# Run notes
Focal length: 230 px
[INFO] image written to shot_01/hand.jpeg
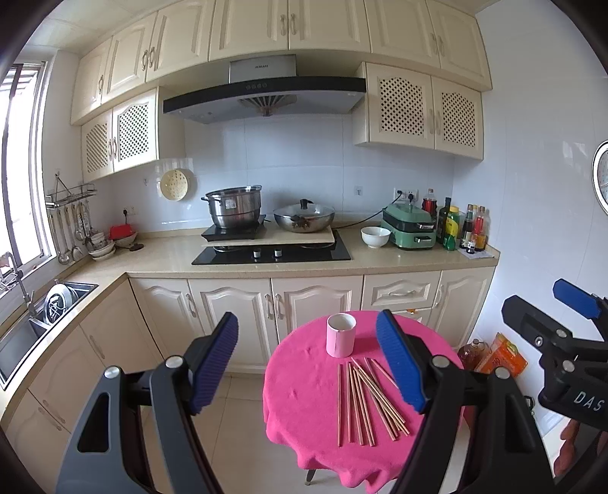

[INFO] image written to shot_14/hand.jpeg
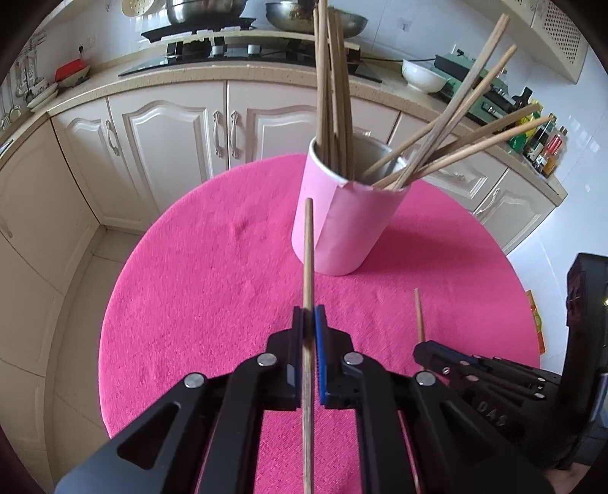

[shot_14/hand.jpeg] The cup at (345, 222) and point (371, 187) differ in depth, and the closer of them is point (371, 187).
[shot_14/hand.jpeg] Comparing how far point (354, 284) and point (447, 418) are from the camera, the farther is point (354, 284).
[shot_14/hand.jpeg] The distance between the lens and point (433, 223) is 30 cm.
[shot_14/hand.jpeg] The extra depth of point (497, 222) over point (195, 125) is 17 cm.
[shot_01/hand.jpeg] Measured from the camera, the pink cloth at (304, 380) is 55 cm away.
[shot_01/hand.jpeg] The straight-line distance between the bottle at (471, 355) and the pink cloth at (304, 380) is 110 cm.
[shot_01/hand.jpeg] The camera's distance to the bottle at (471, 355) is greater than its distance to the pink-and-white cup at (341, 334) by 43 cm.
